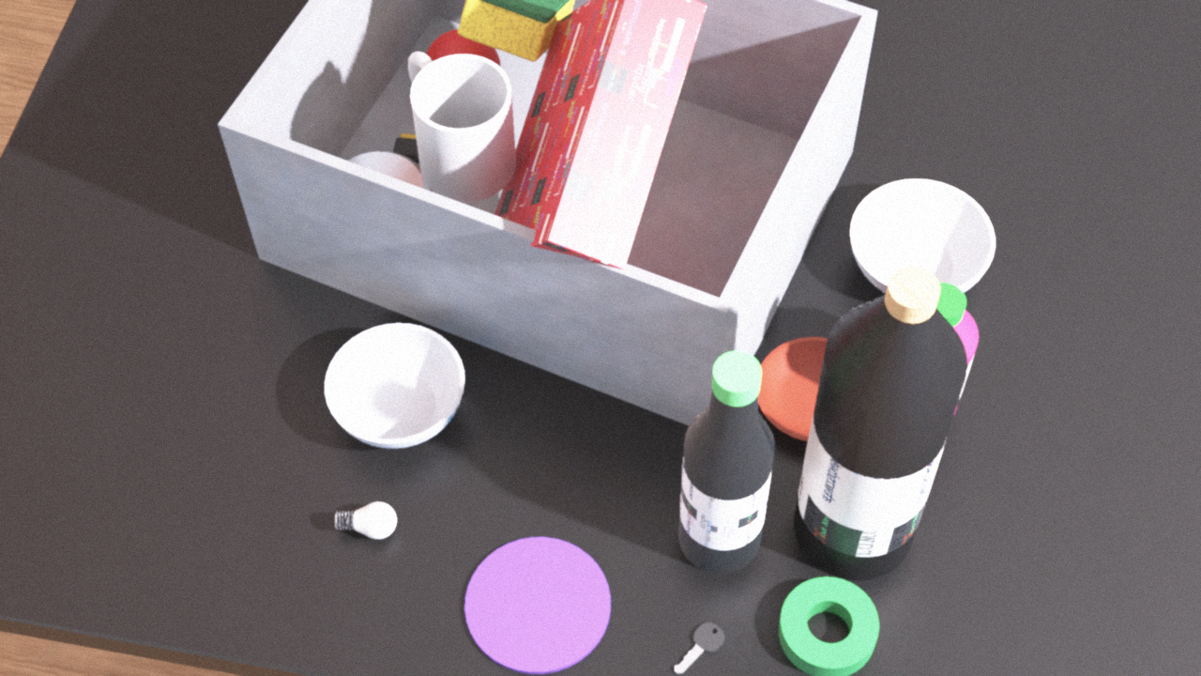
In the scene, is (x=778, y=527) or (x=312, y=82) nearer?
(x=778, y=527)

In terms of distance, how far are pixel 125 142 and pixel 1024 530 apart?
2.635ft

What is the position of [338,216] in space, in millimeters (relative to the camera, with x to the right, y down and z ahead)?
(-196, -91, 1287)

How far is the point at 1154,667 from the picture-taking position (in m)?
1.20

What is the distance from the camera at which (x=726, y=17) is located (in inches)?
54.05

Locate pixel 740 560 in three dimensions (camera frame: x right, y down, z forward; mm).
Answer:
(100, 159, 1234)

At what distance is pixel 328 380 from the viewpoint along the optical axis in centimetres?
129.0

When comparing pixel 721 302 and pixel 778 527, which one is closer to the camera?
pixel 721 302

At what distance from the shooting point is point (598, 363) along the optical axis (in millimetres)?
1295

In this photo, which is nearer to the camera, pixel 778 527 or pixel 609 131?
pixel 609 131

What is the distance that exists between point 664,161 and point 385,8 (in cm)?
26.5

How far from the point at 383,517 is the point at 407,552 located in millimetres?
34

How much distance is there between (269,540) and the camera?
1263 millimetres

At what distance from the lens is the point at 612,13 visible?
1.21 meters

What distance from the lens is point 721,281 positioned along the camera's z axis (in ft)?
4.52

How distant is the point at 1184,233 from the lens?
4.602ft

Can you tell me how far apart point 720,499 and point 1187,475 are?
0.38 metres
